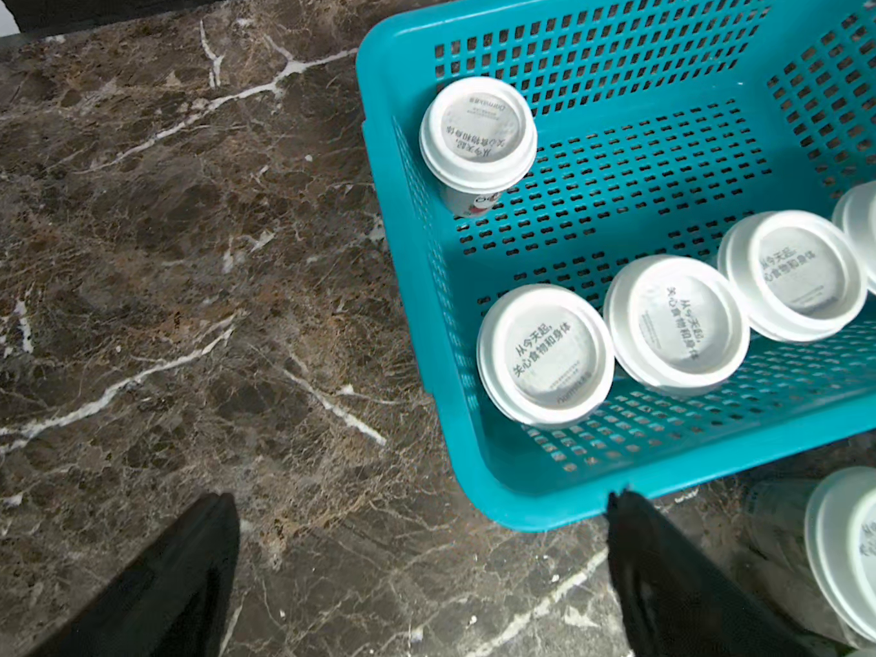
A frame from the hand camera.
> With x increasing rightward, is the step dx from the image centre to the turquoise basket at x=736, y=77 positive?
Yes.
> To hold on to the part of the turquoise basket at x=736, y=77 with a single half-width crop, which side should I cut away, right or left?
Left.
